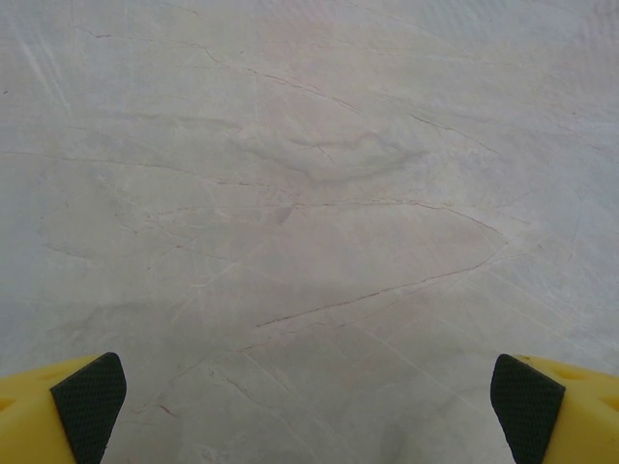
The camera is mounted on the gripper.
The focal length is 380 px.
Query: Report the depth value at the point at (187,188). Round it.
Result: 18 cm
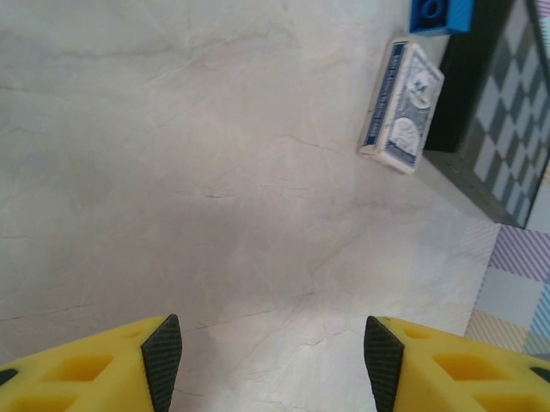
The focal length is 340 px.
Query: Report the depth value at the point at (97,363). Round it.
Result: 7 cm
